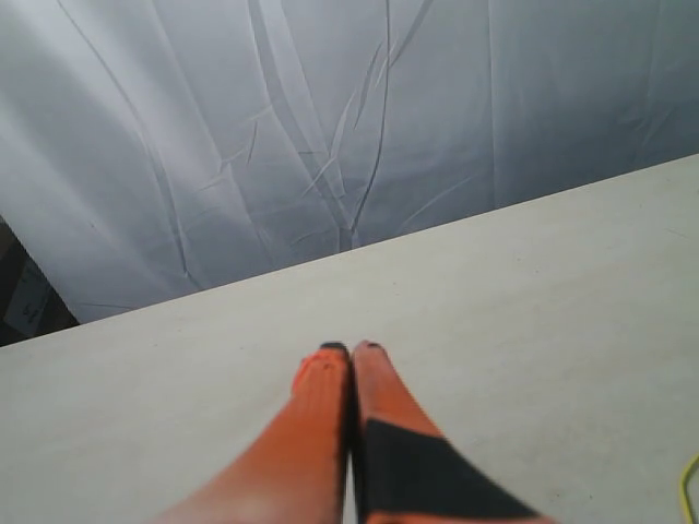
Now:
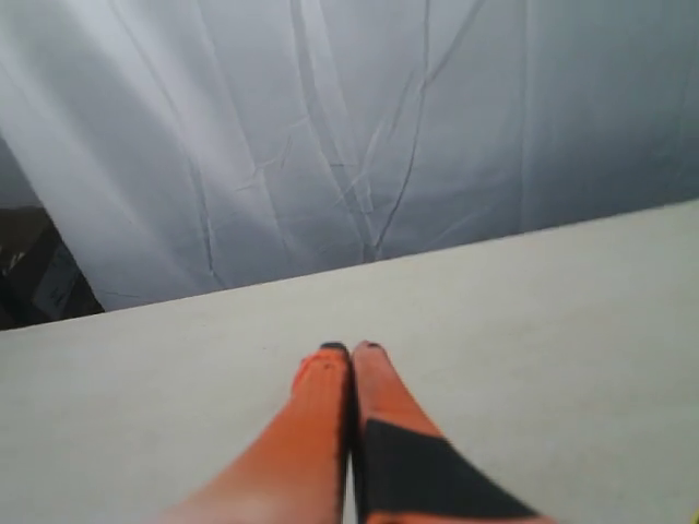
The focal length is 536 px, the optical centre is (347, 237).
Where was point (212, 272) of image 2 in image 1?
[186, 274]
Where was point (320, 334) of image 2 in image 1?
[302, 328]
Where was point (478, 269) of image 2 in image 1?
[457, 247]
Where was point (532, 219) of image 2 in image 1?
[507, 192]
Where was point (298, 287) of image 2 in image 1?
[277, 282]
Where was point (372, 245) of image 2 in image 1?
[348, 228]
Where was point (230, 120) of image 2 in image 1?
[191, 116]
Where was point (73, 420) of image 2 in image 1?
[55, 440]
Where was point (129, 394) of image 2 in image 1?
[110, 408]
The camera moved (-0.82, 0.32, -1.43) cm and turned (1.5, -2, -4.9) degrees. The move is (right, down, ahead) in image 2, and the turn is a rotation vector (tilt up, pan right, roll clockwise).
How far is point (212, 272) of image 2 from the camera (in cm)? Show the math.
Match in image 1: (186, 274)
Lens distortion: small
Corrected for the turn = (186, 274) rotated by (-1.5, 2, 4.9) degrees = (203, 275)
Disparity in x = 203 - 212 = -9 px, too small to triangulate
Depth ≈ 87.7 cm
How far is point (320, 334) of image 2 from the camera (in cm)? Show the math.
Match in image 1: (302, 328)
Lens distortion: small
Corrected for the turn = (302, 328) rotated by (-1.5, 2, 4.9) degrees = (312, 339)
Disparity in x = 312 - 320 = -8 px, too small to triangulate
Depth ≈ 66.3 cm
